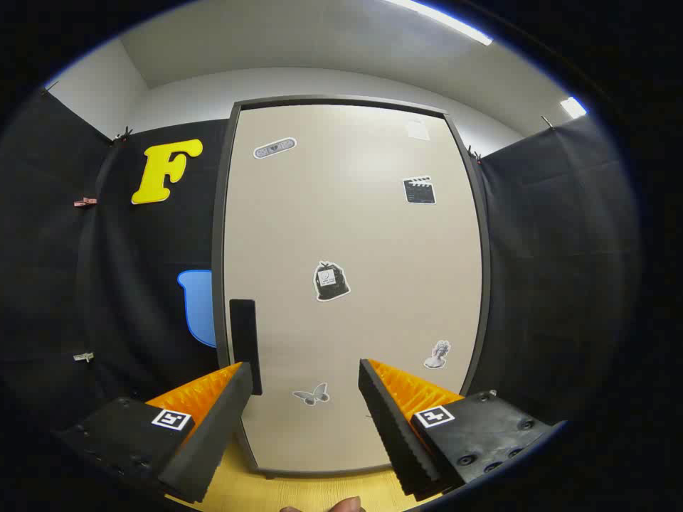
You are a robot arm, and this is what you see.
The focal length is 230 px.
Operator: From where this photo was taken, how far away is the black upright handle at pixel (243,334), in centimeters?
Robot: Close to 23.8cm.
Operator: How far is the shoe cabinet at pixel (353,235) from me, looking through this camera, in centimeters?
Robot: The depth is 25.9cm.
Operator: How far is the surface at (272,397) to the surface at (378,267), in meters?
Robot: My estimate is 0.229m.
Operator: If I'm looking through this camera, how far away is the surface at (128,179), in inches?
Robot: It's roughly 21.4in from the lens.
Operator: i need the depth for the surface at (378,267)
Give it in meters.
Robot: I'd estimate 0.257m.
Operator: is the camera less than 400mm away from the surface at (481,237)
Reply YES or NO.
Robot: YES
